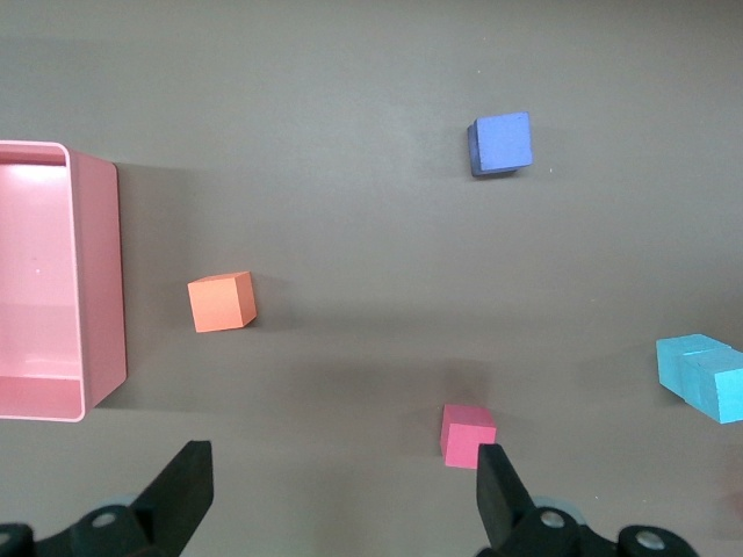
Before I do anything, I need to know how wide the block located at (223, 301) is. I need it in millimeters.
76 mm

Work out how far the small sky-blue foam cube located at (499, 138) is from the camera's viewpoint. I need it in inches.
19.9 in

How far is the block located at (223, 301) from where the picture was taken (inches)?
21.4 in

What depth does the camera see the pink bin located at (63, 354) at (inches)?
24.6 in

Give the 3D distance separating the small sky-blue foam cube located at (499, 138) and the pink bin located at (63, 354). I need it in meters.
0.646 m

